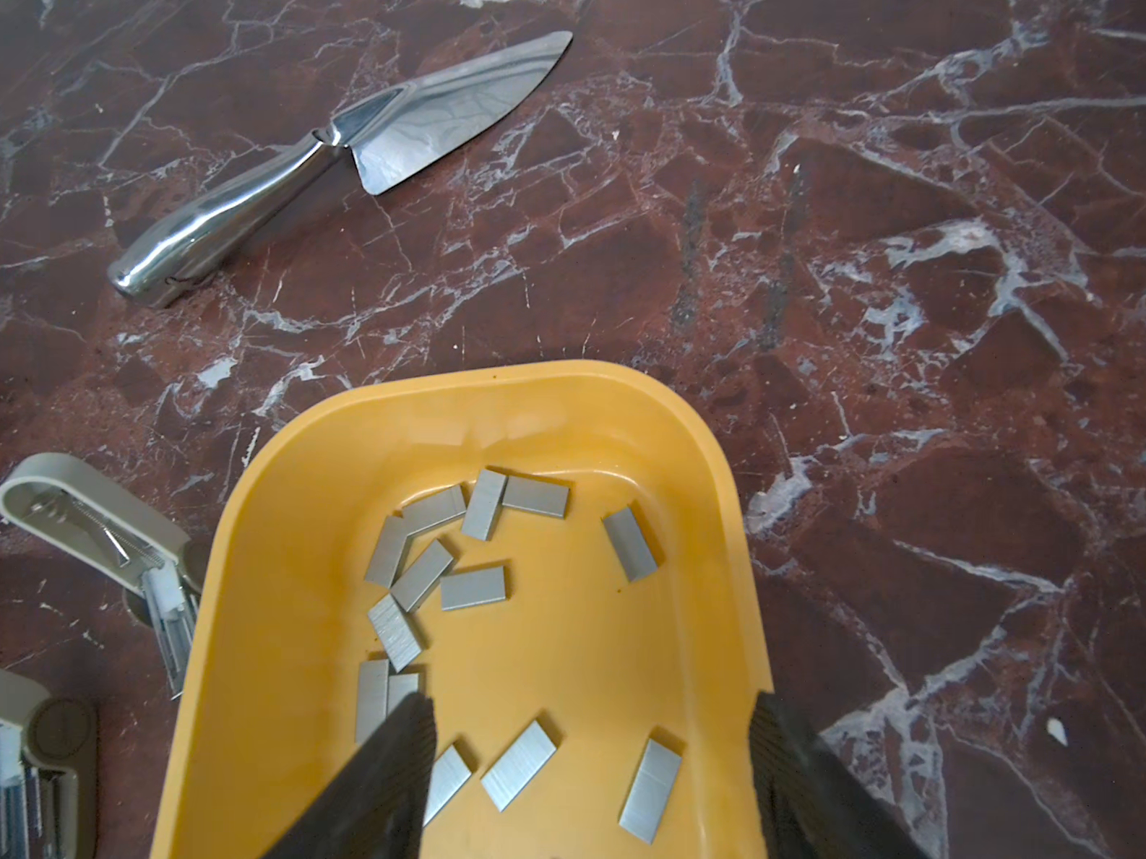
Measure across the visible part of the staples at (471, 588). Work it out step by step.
True size ~ 2.7 cm
Endpoints: (441, 594), (504, 583)
Size in the image = sqrt((504 - 441)**2 + (594 - 583)**2) = 64 px
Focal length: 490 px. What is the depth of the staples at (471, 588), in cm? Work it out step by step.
Distance from the camera = focal length * true size / size in the image = 490 * 2.7 / 64 = 20.7 cm
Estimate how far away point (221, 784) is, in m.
0.144
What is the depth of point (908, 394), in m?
0.213
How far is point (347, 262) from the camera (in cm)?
27.5
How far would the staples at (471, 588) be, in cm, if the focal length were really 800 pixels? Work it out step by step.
Distance from the camera = focal length * true size / size in the image = 800 * 2.7 / 64 = 33.8 cm
